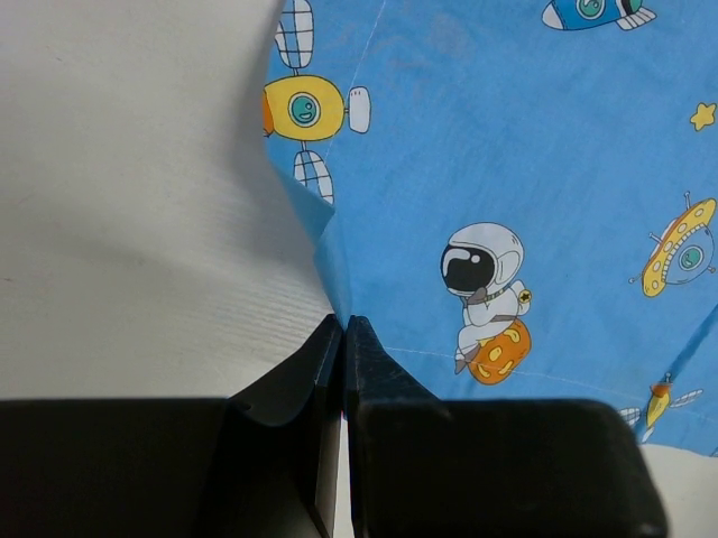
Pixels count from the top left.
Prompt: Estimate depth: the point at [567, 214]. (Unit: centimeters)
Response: 19.4

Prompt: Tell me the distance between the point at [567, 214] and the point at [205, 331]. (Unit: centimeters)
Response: 16.0

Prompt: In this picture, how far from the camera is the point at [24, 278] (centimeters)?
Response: 14.1

